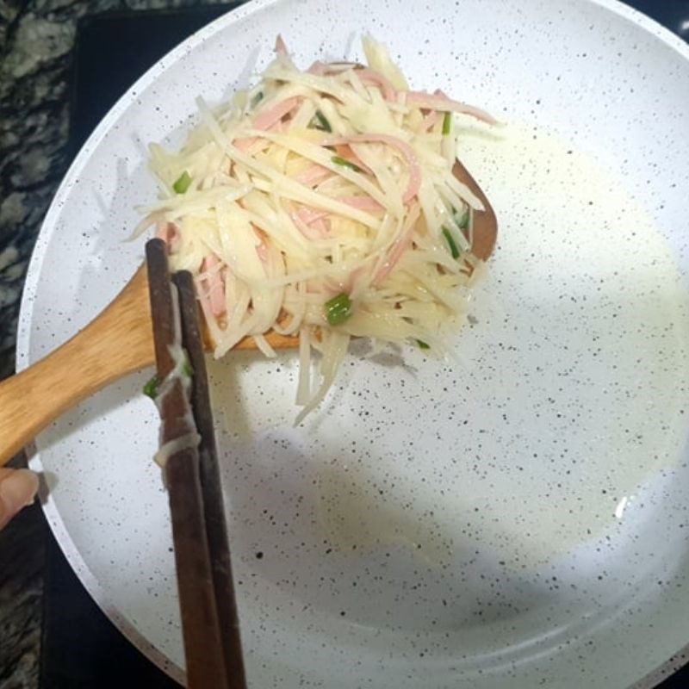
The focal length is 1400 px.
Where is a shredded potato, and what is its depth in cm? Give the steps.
Position in the image: (322, 214)
Edges: (162, 193), (469, 232)
Apparent size = √((469 - 162)² + (232 - 193)²) = 309 px
Real size ≈ 10.5 cm
Depth = focal length × real size / apparent size = 1400 × 10.5 / 309 = 47.6 cm
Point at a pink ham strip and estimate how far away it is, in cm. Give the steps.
Position in the image: (396, 145)
Edges: (326, 139), (420, 176)
Apparent size = √((420 - 326)² + (176 - 139)²) = 101 px
Real size ≈ 3.4 cm
Depth = focal length × real size / apparent size = 1400 × 3.4 / 101 = 47.1 cm
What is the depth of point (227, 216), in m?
0.47
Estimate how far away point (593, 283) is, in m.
0.50
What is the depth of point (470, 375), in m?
0.50
